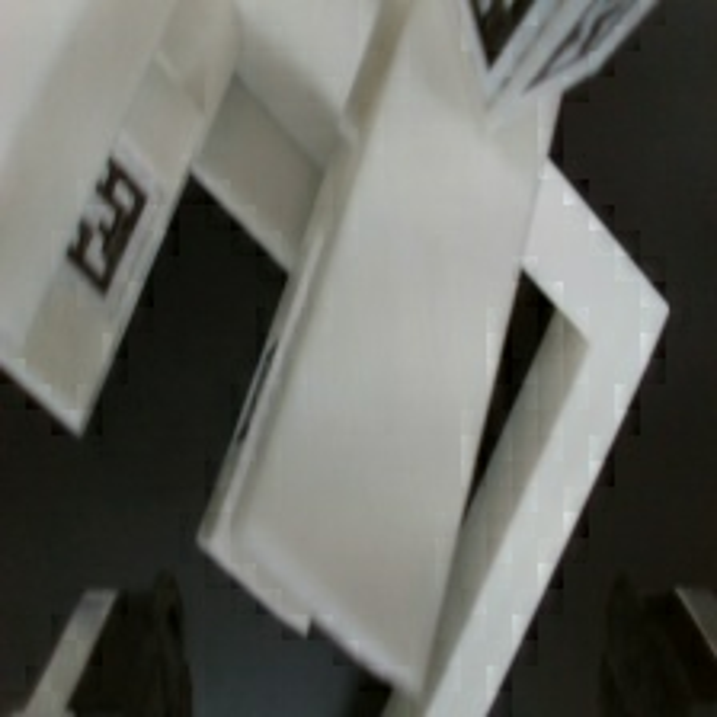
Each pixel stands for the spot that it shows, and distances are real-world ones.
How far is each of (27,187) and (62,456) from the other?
0.434 feet

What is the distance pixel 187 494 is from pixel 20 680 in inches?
3.53

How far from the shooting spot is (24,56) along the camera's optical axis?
0.089 meters

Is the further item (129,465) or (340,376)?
(129,465)

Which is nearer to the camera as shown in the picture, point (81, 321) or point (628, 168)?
point (81, 321)

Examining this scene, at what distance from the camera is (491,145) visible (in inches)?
3.78

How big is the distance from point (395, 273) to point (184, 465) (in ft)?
0.482

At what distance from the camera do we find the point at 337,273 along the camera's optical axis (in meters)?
0.083

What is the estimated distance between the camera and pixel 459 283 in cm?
9.1

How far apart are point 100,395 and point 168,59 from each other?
86 millimetres

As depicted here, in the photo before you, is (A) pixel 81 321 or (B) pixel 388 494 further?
(A) pixel 81 321

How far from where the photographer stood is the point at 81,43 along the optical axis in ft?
0.294

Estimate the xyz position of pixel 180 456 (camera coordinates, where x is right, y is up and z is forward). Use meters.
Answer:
(-0.074, -0.024, 0.206)

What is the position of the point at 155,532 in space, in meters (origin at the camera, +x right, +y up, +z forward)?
(-0.086, -0.042, 0.210)

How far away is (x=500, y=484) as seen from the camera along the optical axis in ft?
0.649

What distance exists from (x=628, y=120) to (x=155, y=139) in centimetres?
16.8

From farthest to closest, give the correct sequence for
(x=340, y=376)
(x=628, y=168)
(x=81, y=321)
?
(x=628, y=168) → (x=81, y=321) → (x=340, y=376)

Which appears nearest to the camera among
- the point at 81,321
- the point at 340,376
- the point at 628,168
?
the point at 340,376

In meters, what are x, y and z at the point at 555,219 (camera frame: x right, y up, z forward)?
(0.064, 0.025, 0.169)

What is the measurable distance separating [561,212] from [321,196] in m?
0.082

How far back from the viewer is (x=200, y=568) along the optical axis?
214mm

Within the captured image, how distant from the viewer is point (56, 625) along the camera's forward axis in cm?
21.5

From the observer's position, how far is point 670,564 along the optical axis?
0.221 metres
